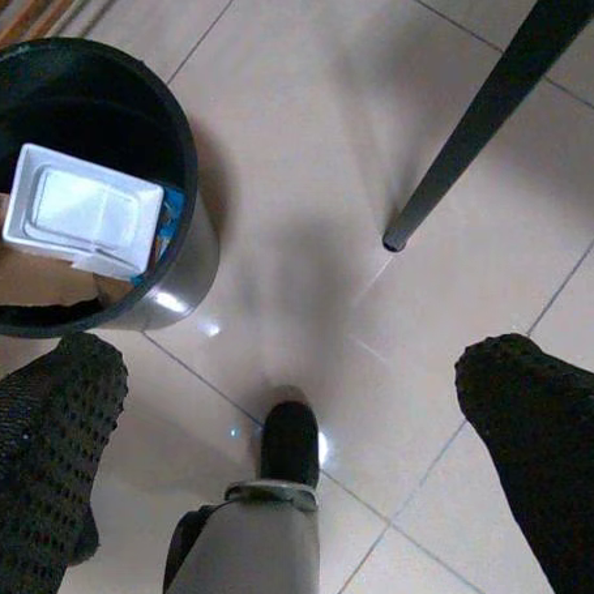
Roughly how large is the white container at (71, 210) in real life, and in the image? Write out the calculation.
Actual span ≈ 14.6 cm
Endpoints: (12, 192), (153, 236)
Apparent span = √((153 - 12)² + (236 - 192)²) = 148 px
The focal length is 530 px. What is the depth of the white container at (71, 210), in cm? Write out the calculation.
Depth = focal length · actual span / apparent span = 530 · 14.6 / 148 = 52.3 cm
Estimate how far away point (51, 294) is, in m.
0.534
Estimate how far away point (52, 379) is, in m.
0.079
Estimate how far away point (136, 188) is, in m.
0.575
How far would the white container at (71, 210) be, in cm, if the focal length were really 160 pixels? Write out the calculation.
Depth = focal length · actual span / apparent span = 160 · 14.6 / 148 = 15.8 cm
